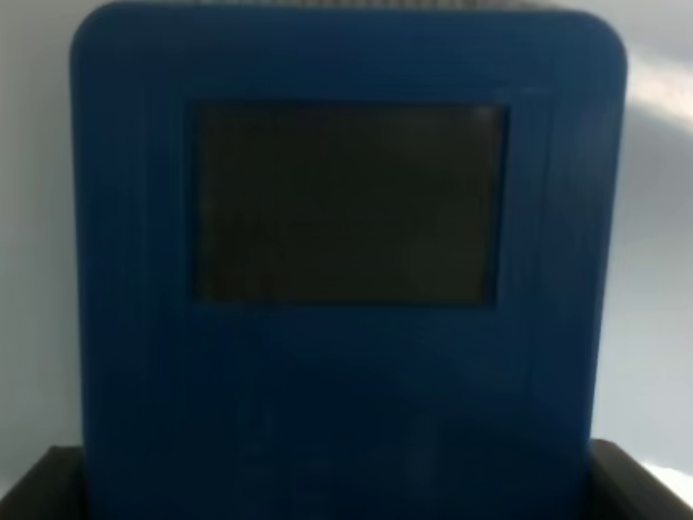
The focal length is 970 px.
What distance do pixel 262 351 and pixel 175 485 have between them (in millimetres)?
18

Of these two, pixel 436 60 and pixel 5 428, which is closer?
pixel 436 60

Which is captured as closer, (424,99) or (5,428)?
(424,99)

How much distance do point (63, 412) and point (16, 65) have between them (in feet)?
0.156

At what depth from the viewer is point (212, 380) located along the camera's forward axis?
0.101m

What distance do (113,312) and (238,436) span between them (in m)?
0.019

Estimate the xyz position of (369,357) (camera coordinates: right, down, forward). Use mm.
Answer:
(2, 10, 102)

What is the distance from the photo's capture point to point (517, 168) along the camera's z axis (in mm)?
99

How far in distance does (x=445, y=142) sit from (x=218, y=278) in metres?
0.027

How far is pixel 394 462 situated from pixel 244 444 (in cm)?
1.6

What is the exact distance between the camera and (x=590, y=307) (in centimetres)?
10.3

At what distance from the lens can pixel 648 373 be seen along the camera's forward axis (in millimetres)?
134

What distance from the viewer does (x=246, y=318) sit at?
100 mm

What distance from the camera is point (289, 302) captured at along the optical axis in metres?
0.100

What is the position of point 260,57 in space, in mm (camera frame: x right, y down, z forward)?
(-8, -20, 95)

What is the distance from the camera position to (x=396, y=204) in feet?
0.325

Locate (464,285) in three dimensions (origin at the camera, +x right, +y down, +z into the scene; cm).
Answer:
(1.2, 0.3, 10.1)

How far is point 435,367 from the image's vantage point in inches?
4.04

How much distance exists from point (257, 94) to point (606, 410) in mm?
71

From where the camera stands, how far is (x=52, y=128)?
128mm
